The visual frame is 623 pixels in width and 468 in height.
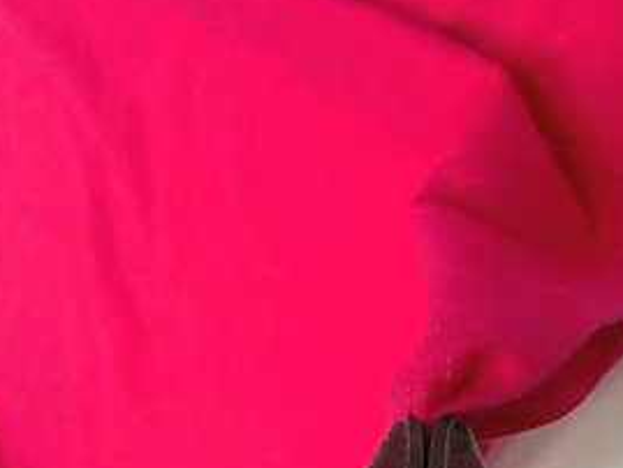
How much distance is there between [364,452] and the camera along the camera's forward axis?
312 millimetres

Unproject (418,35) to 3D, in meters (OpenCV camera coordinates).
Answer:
(0.029, -0.054, 0.252)

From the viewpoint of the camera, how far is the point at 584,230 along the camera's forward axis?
218mm

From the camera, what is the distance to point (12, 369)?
0.529 meters

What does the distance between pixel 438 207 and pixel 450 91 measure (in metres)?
0.034

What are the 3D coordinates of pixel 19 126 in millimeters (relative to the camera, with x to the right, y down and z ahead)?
(-131, -48, 449)

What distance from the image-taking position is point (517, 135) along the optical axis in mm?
230

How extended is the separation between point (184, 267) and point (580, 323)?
8.09 inches

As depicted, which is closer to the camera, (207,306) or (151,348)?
(207,306)

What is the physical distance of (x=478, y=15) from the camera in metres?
0.238

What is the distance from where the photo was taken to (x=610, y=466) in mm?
238

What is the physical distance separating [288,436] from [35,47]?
7.89 inches

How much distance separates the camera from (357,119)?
0.920ft

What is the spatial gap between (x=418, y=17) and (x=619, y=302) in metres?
0.100

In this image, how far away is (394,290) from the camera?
0.934ft

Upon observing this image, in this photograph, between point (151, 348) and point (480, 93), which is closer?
point (480, 93)

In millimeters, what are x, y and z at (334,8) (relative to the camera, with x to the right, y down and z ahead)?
(8, -65, 274)

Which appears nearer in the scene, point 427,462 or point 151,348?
point 427,462

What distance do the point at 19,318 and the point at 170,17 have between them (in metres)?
0.227

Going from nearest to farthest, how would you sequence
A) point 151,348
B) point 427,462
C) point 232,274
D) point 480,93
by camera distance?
point 427,462 < point 480,93 < point 232,274 < point 151,348

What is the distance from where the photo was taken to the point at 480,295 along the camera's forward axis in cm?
21.2

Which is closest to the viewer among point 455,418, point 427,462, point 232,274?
point 427,462
